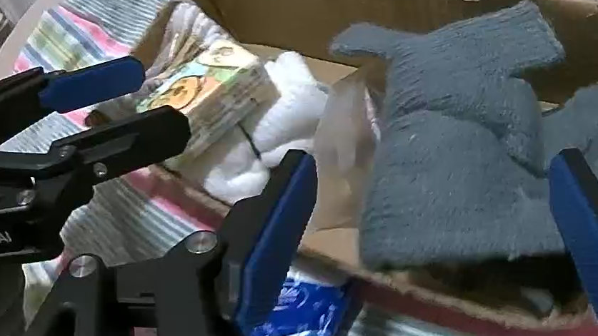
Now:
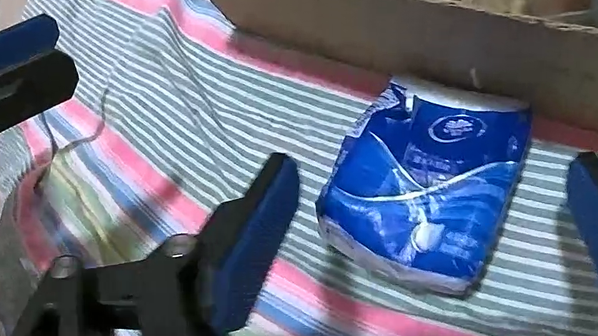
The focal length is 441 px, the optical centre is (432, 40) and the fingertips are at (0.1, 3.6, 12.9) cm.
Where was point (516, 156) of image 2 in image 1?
[329, 326]
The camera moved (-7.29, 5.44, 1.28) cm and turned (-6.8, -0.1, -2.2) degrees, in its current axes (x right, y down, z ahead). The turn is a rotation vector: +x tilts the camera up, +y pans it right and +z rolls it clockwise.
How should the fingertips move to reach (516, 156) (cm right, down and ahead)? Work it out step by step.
In image 1: (329, 326)
Lens distortion: too large to triangulate
Estimated depth: about 14.3 cm
Right of the camera: about 2.8 cm
Down from the camera: about 3.9 cm
Offset = (right, down, depth) - fingertips = (2.8, 3.9, 14.3) - (0.1, 3.6, 12.9) = (2.7, 0.3, 1.4) cm
Would the fingertips close on that exact spot? maybe
